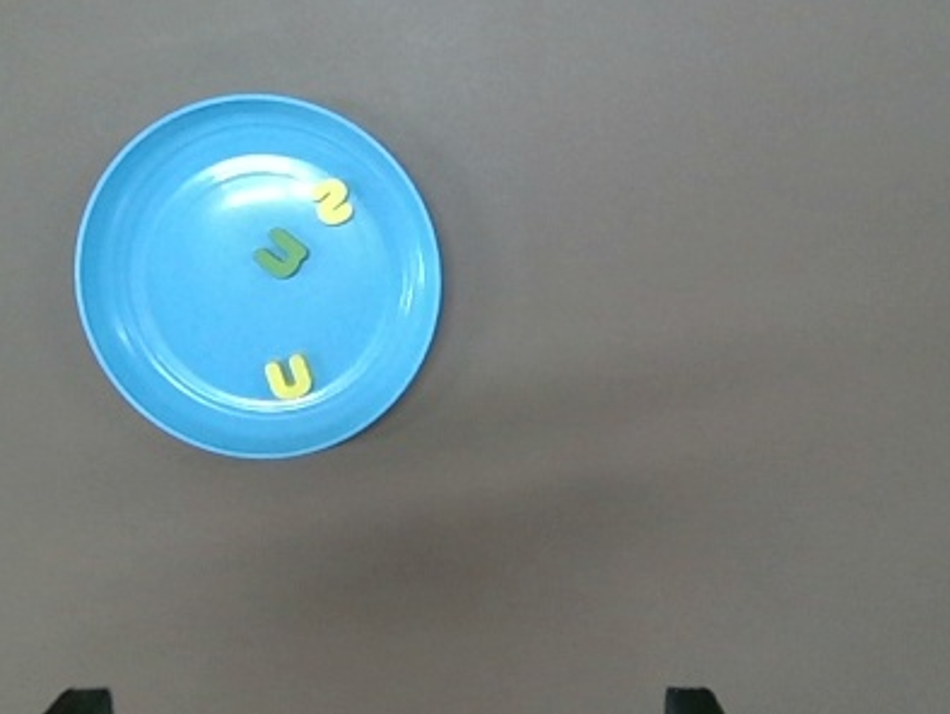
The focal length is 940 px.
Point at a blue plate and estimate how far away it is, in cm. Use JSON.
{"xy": [259, 273], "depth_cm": 52.3}
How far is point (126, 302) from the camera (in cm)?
51.6
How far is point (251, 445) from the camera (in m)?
0.52
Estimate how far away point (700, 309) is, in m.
0.54
